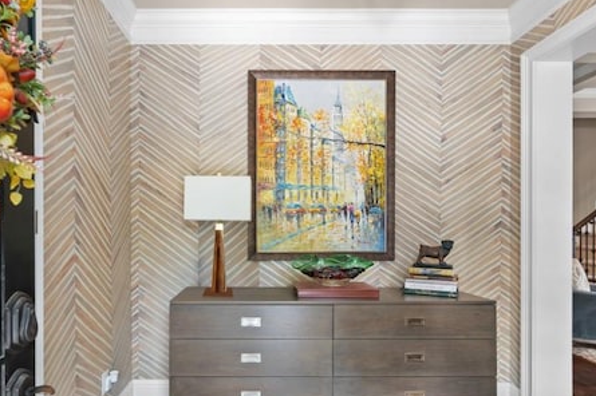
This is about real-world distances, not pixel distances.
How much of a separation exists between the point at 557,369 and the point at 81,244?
2.81 metres

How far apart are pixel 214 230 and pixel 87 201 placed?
0.77 m

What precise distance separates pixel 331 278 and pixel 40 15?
1.86 m

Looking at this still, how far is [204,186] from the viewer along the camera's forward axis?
2.53 m

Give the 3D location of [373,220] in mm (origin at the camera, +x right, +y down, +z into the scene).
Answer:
(485, 152, 3105)

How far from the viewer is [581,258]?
22.4 feet

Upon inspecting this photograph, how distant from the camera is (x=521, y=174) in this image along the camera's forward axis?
9.99ft

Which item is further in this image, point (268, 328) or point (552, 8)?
point (552, 8)

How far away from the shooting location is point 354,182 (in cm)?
310

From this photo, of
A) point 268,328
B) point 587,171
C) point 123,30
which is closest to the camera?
point 268,328

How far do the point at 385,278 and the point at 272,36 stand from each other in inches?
69.2

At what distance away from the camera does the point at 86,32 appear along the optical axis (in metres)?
2.20

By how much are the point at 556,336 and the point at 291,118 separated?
2107mm

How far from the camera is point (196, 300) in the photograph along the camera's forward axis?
93.4 inches

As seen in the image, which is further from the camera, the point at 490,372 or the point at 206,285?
the point at 206,285

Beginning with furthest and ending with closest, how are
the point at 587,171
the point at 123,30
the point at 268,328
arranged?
the point at 587,171 → the point at 123,30 → the point at 268,328

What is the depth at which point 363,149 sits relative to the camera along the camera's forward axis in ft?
10.3

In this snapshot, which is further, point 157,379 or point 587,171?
point 587,171

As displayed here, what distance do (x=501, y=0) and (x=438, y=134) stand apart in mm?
867

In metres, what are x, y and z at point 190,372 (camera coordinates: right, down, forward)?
(-0.55, 0.90, 2.29)

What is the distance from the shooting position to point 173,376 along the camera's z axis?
2.28 metres

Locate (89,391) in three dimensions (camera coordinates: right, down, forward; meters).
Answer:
(-1.02, 0.95, 2.12)

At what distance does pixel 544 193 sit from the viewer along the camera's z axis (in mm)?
2933
